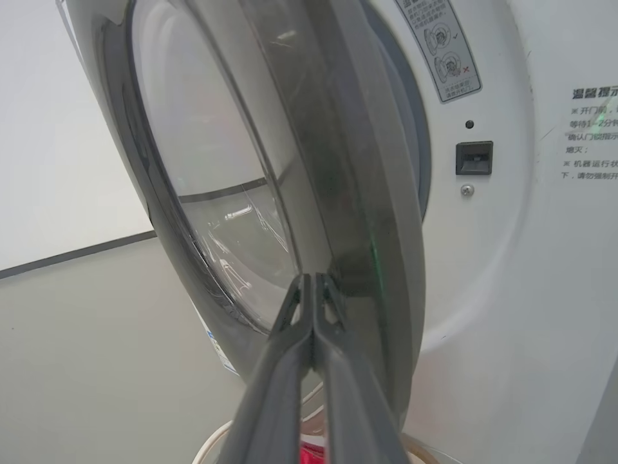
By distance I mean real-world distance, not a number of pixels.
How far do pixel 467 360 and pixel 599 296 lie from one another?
0.106m

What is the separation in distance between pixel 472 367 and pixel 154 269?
1.184m

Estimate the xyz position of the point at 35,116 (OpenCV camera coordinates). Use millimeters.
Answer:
(-1108, -470, 1219)

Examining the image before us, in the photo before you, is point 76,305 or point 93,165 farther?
point 93,165

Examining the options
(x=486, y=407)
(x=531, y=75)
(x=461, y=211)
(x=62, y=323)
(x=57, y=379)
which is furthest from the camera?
(x=62, y=323)

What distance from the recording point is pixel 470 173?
199 millimetres

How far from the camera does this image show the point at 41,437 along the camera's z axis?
61.1 cm

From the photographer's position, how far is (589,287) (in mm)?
172

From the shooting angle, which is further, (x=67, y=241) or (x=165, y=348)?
(x=67, y=241)

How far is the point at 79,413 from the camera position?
651mm

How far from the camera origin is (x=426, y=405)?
0.300 m

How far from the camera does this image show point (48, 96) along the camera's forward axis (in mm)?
1202

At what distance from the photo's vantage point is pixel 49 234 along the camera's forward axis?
138.3cm

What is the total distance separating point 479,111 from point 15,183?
1.746m

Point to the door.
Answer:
[342,160]

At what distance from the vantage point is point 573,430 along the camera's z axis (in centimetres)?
21.6

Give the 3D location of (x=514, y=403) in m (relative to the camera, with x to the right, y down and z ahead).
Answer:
(0.157, 0.131, 0.237)

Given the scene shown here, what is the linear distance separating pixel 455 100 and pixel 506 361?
0.183m
